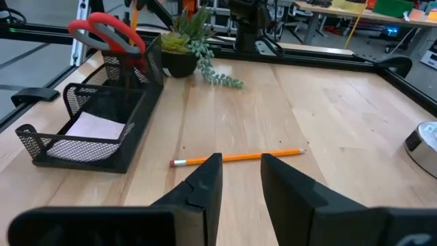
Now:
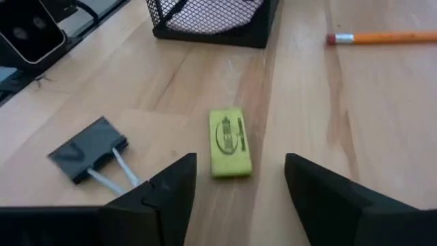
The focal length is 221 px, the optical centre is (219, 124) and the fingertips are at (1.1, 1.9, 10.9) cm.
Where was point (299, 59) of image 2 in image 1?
[149, 180]
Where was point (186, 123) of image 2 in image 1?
out of view
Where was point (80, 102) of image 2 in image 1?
out of view
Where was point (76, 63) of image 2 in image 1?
out of view
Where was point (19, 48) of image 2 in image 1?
out of view
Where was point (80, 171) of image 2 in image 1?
out of view
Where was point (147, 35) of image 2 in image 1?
[27, 165]
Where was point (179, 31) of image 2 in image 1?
[57, 160]
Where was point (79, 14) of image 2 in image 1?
out of view
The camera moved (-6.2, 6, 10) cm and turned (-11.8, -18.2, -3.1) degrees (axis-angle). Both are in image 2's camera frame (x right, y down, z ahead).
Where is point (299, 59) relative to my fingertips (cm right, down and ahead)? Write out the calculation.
Match in image 1: (149, 180)
Lens distortion: small
Corrected for the turn = (149, 180) rotated by (11.8, 18.2, 3.1) degrees = (221, 130)
Disparity in x = 221 - 299 = -78 px
Pixels from centre = 221 - 219 = 2 px
Depth = (focal length × move right - pixels from centre × move ahead) / disparity = (221 × (-6.2) - 2 × 10) / (-78) = (-1370.2 - 20) / (-78) = -1390.2 / (-78) = 17.8 cm
Right of the camera = (x - centre x) × depth / focal length = (299 - 219) × 17.8 / 221 = 6.4 cm
Down from the camera = (y - centre y) × depth / focal length = (59 - 124) × 17.8 / 221 = -5.2 cm
From the fingertips = (right, down, depth) - fingertips = (6.4, -5.2, 17.8) - (1.1, 1.9, 10.9) = (5.3, -7.1, 6.9) cm
Between the fingers? no
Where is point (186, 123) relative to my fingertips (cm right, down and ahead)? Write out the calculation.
Match in image 1: out of view, so can't triangulate
Depth by eye ≈ 13.8 cm
Right of the camera = (x - centre x) × depth / focal length = (186 - 219) × 13.8 / 221 = -2.1 cm
Down from the camera = (y - centre y) × depth / focal length = (123 - 124) × 13.8 / 221 = -0.1 cm
From the fingertips = (right, down, depth) - fingertips = (-2.1, -0.1, 13.8) - (1.1, 1.9, 10.9) = (-3.2, -2.0, 2.9) cm
Between the fingers? no
